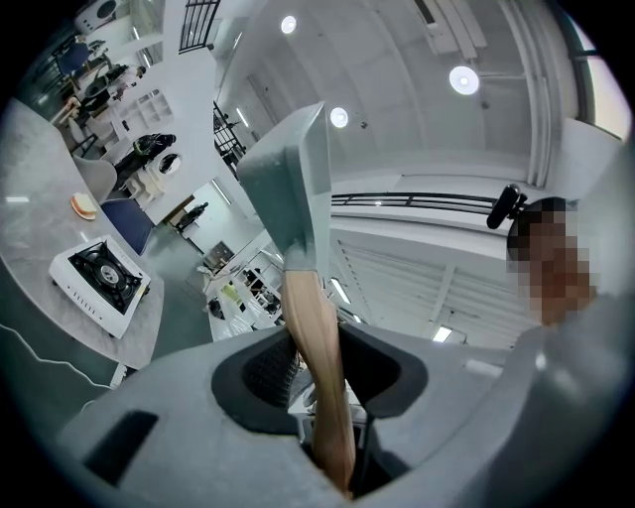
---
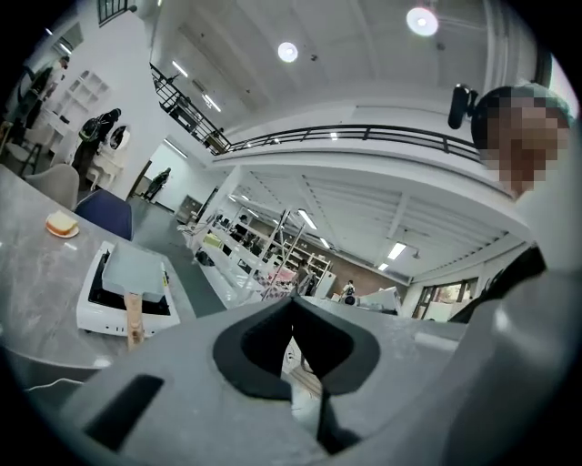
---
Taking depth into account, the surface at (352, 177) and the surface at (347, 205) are one hundred two centimetres apart.
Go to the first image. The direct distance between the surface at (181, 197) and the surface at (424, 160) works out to five hundred sixty-two centimetres.
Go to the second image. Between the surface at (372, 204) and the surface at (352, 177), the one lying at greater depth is the surface at (372, 204).
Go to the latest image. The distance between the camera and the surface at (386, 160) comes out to one hundred twenty-nine centimetres.
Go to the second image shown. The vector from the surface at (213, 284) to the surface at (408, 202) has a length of three hundred twenty-two centimetres.
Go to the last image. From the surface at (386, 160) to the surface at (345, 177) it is fifty-eight centimetres.
